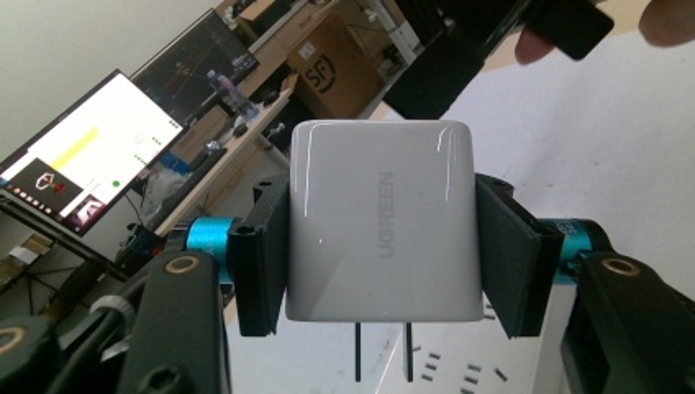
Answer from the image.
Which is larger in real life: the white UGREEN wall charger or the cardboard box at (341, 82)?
The cardboard box
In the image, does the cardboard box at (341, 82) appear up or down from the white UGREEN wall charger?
Up
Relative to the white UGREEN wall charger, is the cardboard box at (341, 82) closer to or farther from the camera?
Farther
